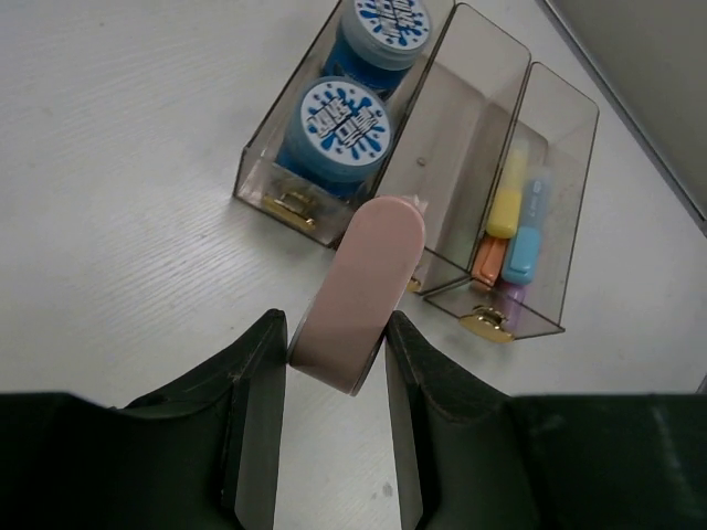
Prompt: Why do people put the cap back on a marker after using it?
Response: To keep it from drying out

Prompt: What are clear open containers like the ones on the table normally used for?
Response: Storing and organizing small items

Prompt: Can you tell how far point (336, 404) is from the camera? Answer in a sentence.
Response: Its depth is about 28.7 centimeters.

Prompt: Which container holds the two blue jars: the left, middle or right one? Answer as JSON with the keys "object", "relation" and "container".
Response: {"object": "two blue jars", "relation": "in", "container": "left clear container"}

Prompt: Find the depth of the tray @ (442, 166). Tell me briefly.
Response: Looks like 37.4 centimeters.

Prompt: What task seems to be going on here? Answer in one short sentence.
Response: The gripper is moving a small pink object near the clear containers, likely to sort or put it away.

